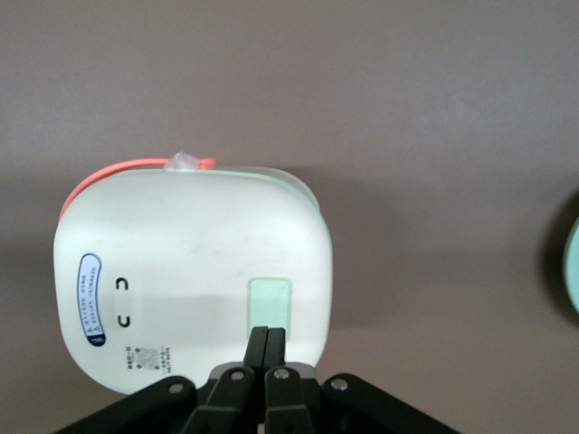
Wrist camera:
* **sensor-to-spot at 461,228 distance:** 387 millimeters.
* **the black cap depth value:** Black cap not visible.
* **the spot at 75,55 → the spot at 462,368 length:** 568 millimeters.
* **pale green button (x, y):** 270,304
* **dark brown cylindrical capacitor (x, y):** No dark brown cylindrical capacitor visible.
